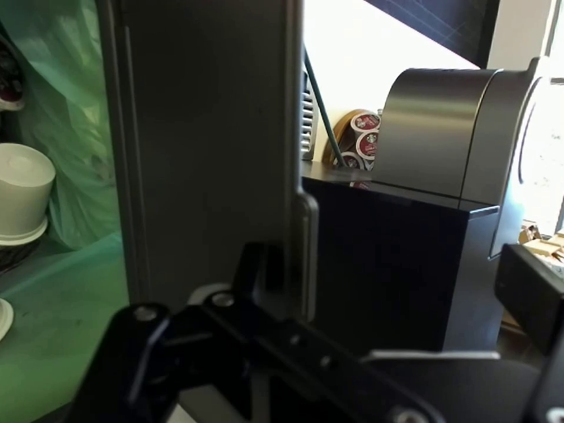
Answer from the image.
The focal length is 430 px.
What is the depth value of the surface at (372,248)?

35 cm

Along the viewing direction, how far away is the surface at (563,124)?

301 cm

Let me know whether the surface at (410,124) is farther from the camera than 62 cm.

No

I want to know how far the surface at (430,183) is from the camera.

39 cm

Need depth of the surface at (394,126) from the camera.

41 cm

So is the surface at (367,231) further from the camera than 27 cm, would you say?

Yes

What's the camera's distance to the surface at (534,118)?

36 cm

